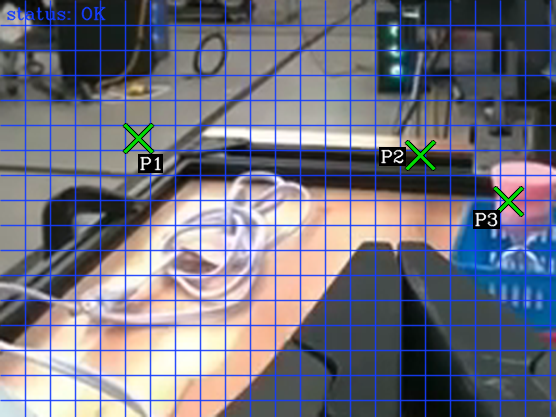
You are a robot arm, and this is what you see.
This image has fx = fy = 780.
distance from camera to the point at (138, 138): 11.9 feet.
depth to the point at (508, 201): 1.6 feet.
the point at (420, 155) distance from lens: 2.6 feet.
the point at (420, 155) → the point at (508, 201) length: 1.0 feet.
